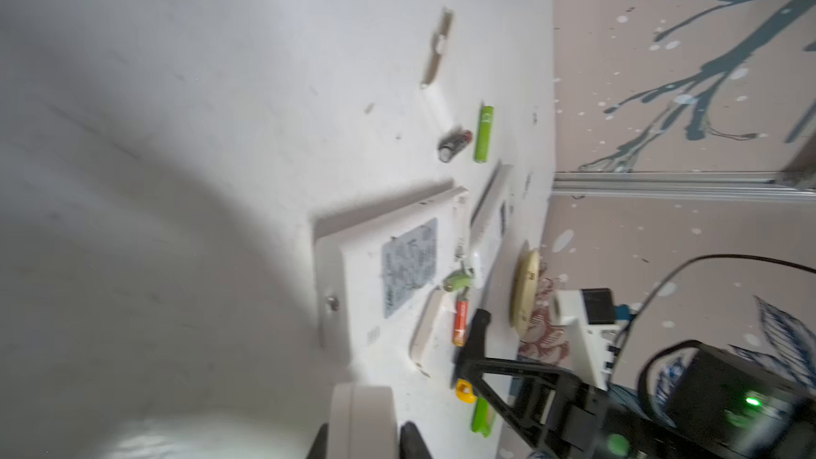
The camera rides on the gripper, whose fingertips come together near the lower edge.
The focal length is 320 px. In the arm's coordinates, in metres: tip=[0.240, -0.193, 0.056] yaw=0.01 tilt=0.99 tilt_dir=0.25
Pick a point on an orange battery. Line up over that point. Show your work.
Orange battery: pixel (459, 334)
Going straight down, the gripper lands at: (262, 384)
Offset right in the image ≈ 0.204 m
Offset up in the image ≈ -0.067 m, ignoring height (the point only appears above the landing spot because of the viewpoint)
Image right, in the arm's axes = (cos(yaw), sin(yaw)) = (cos(0.01), sin(0.01)) = (1.000, 0.010)
Image up, in the arm's axes = (-sin(yaw), cos(yaw)) = (-0.010, 1.000)
Move = offset right · image right + offset up · image up = 0.204 · (1.000, 0.010) + (-0.067) · (-0.010, 1.000) = (0.205, -0.065) m
New position = tip + move = (0.240, -0.193) + (0.205, -0.065) = (0.445, -0.258) m
Length of the move = √(0.205² + (-0.065)²) = 0.215 m
Already lined up (within 0.02 m)? 0.215 ≥ 0.02, so no
